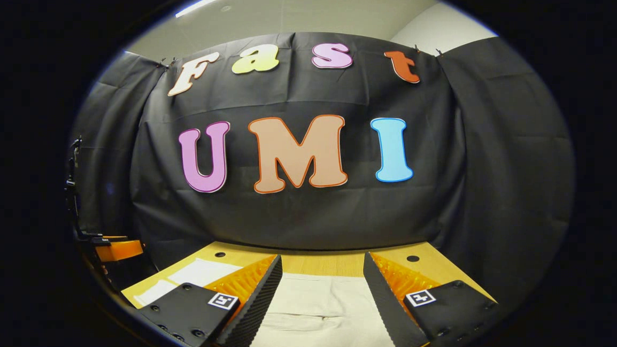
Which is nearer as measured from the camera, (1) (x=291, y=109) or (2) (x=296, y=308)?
(2) (x=296, y=308)

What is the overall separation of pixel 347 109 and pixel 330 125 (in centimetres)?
9.9

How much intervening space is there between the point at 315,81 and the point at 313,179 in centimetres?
43.3

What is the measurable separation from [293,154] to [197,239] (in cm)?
63.4

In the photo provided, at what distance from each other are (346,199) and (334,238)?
189 millimetres

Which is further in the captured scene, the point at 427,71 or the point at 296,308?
the point at 427,71

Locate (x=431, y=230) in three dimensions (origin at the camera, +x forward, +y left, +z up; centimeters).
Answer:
(58.4, -55.5, -28.7)

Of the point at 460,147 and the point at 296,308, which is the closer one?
the point at 296,308

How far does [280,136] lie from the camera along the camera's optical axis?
0.566m

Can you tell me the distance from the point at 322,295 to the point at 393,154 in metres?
0.589

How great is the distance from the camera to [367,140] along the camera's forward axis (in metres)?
0.587

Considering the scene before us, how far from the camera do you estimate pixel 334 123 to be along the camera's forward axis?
57.5cm

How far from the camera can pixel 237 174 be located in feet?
1.917

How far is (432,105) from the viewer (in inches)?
22.10

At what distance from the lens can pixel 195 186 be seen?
55.3cm

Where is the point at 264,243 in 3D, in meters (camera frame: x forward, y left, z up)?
(0.644, 0.190, -0.328)

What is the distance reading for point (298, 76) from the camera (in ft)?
1.887

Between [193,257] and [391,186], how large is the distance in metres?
0.878

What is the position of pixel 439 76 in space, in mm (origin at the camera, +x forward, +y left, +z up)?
(549, -666, 607)

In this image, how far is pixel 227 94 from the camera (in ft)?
1.830

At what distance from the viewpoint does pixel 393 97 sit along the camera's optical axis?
1.892 feet
